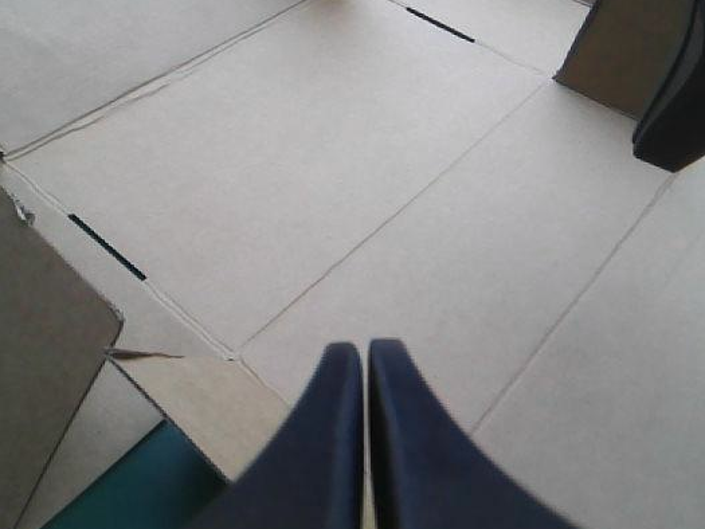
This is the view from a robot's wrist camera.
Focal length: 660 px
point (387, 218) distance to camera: 345 millimeters
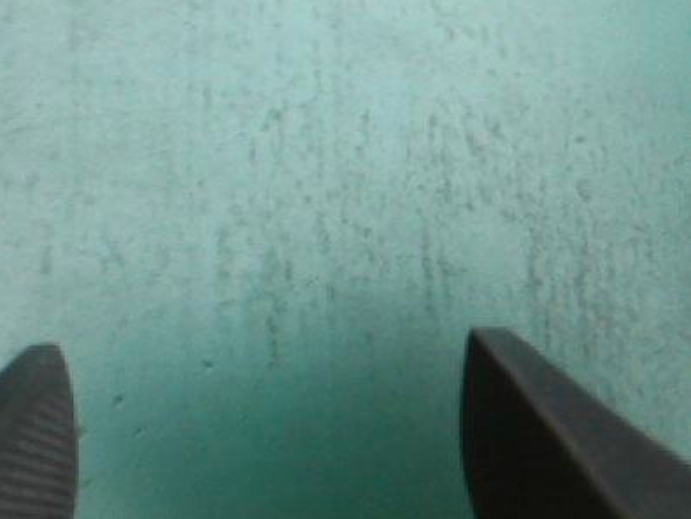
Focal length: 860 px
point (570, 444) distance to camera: 91 millimeters
